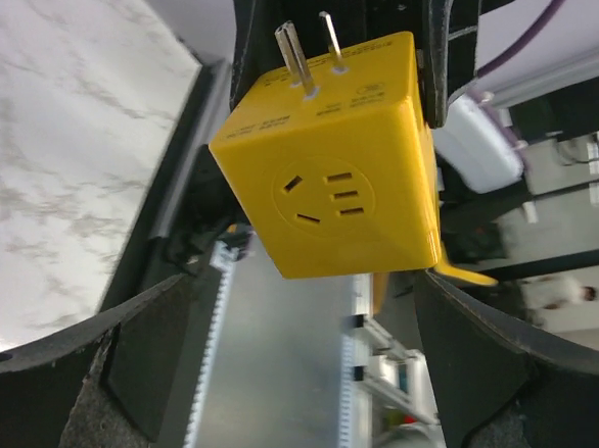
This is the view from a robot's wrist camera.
true distance the point at (x=281, y=15) to the point at (x=193, y=428): 43.8 centimeters.
the point at (x=10, y=193) camera distance: 35.8 centimeters.
Euclidean distance the point at (x=313, y=87) to the point at (x=579, y=132): 88.6 centimeters.
the point at (x=313, y=87) camera range: 12.3 centimeters.
